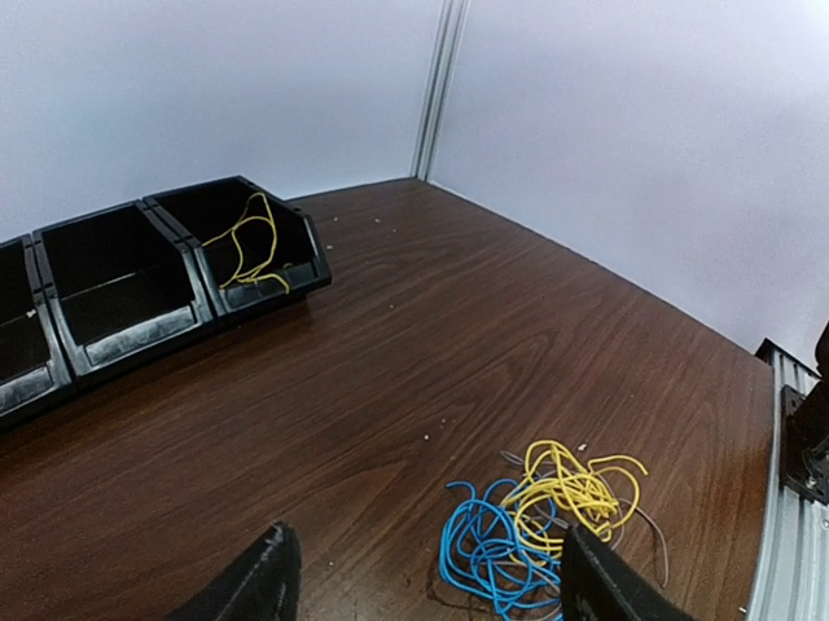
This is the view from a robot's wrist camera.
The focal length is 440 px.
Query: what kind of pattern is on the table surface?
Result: dark brown wood grain
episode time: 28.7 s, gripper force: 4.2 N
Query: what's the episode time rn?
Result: The episode time is 28.7 s.
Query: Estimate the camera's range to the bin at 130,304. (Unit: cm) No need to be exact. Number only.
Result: 35
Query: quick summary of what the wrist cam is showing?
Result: A dark wood-look tabletop with tangled blue, yellow and grey cords near the gripper fingers, and a row of black bins at the left, one with a yellow cord in it.
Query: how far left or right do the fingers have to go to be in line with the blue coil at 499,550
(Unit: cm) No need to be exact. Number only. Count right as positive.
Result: 4
